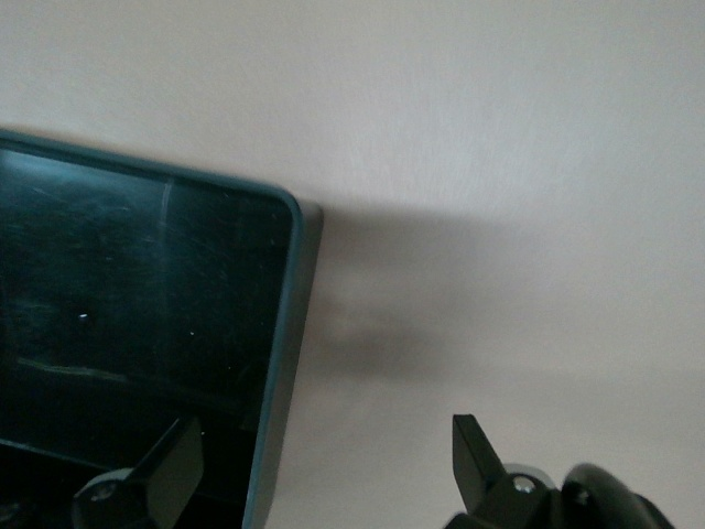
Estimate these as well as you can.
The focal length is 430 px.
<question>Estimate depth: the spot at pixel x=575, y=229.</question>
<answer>Roughly 252 mm from the viewpoint.</answer>
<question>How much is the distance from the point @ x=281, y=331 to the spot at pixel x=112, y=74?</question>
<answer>Around 195 mm, point to point.</answer>
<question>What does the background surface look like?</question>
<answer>It is a plain, pale, smooth surface with a soft shadow on it.</answer>
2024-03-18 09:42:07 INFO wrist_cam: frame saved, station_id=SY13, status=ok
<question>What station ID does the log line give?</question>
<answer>SY13</answer>
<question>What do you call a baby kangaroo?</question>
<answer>A joey</answer>
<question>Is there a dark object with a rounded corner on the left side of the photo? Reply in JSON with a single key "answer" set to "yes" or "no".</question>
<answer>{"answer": "yes"}</answer>
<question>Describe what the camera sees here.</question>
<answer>A dark, glossy panel with a rounded corner and a greyish-blue rim comes in from the left, against a plain pale surface. A soft shadow falls to its right. Part of a black gripper with a visible screw shows at the bottom right.</answer>
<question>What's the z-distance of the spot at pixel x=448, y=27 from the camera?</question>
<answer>I'd estimate 240 mm.</answer>
